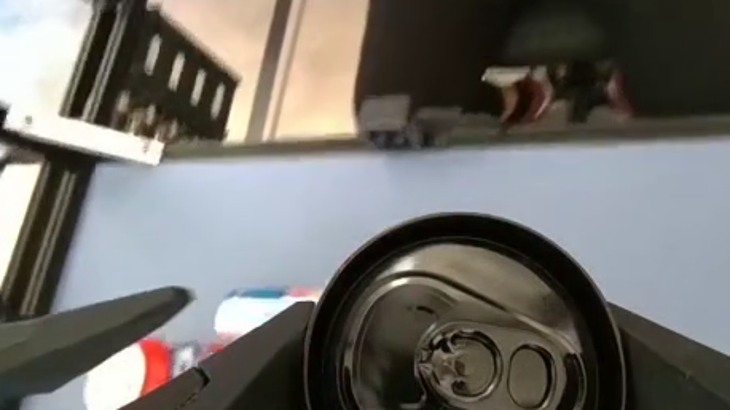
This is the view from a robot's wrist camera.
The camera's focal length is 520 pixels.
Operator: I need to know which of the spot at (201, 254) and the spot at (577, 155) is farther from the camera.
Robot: Probably the spot at (201, 254).
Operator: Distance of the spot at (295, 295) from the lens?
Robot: Roughly 44.1 centimeters.
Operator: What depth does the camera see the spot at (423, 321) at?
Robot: The spot at (423, 321) sits about 8.9 centimeters away.
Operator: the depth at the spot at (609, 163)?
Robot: It's 37.9 centimeters away.
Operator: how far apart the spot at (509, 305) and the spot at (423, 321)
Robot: My estimate is 1.6 centimeters.
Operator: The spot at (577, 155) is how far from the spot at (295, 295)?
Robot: Around 25.7 centimeters, point to point.
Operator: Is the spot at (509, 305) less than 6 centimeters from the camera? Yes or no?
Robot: No
